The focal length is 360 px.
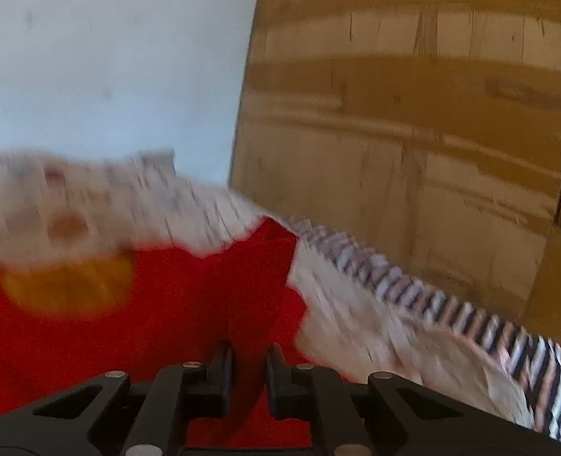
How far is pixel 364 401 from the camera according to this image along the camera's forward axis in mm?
86

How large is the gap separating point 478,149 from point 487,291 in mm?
347

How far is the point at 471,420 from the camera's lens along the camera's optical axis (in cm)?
6.4

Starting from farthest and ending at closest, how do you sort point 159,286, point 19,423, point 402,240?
point 402,240 → point 159,286 → point 19,423

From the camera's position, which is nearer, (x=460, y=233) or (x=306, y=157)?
(x=460, y=233)

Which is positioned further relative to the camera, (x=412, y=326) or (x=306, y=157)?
(x=306, y=157)

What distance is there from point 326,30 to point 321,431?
1.341 meters

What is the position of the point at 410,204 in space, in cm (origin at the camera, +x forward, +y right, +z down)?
(94.2, 36.0, -7.0)

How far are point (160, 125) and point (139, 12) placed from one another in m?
0.518

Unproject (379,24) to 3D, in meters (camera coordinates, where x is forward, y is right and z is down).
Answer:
(0.973, 0.325, -0.651)

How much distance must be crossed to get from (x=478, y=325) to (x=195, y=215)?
517 mm

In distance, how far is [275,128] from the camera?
1.392 meters

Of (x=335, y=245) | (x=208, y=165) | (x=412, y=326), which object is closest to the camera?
(x=412, y=326)

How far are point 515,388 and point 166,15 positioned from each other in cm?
161.1

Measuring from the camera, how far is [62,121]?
113.5cm

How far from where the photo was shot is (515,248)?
708 mm

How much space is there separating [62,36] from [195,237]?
3.741 feet

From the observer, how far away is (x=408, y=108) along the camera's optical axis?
0.930m

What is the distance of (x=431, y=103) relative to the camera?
0.873 meters

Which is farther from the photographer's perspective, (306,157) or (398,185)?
(306,157)

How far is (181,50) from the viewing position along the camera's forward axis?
1348 mm

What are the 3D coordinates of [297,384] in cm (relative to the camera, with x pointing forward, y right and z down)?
(9.5, 0.6, 4.5)

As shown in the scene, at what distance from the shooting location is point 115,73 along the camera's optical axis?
121.2 centimetres
